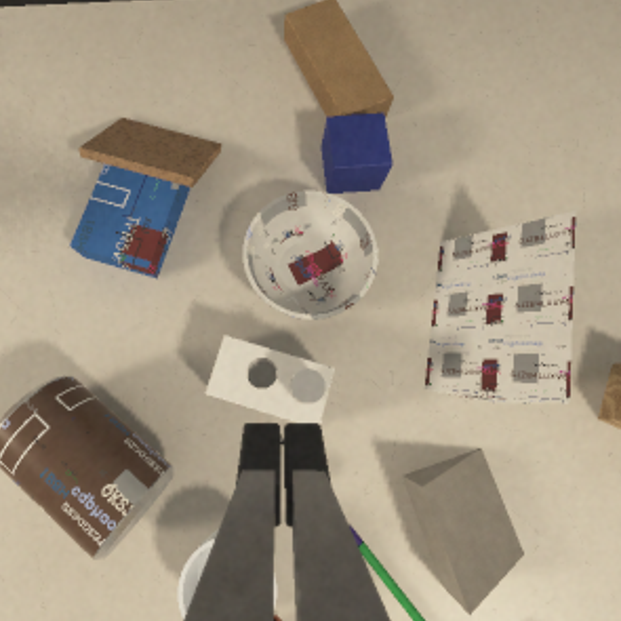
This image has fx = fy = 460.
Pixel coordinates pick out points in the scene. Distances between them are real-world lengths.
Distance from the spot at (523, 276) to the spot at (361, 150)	0.159 metres
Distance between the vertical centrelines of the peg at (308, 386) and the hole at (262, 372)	0.032 metres
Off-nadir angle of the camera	12°
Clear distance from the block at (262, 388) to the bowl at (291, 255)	0.029 metres
